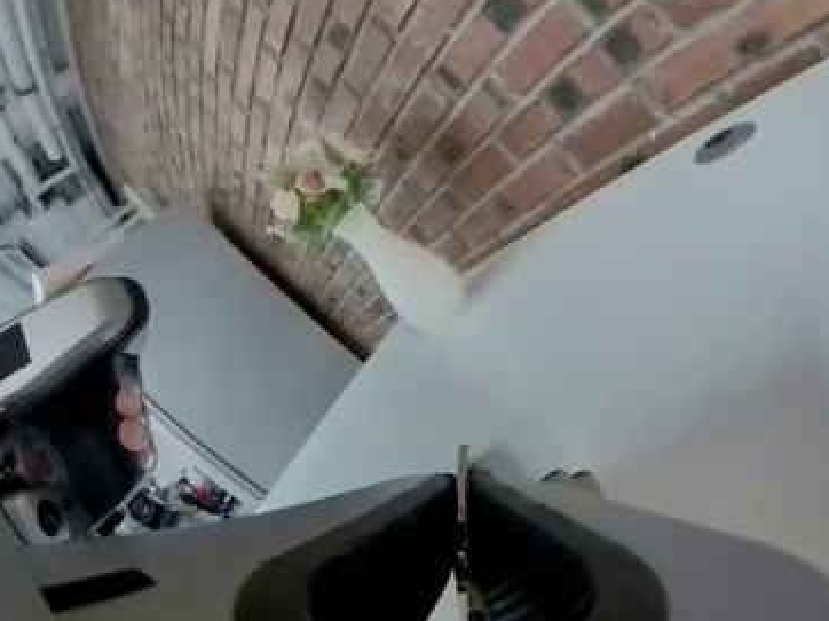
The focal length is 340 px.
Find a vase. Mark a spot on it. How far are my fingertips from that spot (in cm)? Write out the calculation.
Where the fingertips would meet: pixel (436, 462), depth: about 10.7 cm
Vase: pixel (420, 283), depth: about 48.2 cm
Forward = object depth - fingertip depth = 48.2 - 10.7 = 37.5 cm
Right of the fingertips: about -4.6 cm
Down from the fingertips: about -7.8 cm
Total distance = sqrt(forward^2 + right^2 + down^2) = sqrt(37.5^2 + (-4.6)^2 + (-7.8)^2) = 38.6 cm
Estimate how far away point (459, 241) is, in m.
0.63
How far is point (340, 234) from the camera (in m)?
0.47
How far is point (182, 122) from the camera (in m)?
0.79
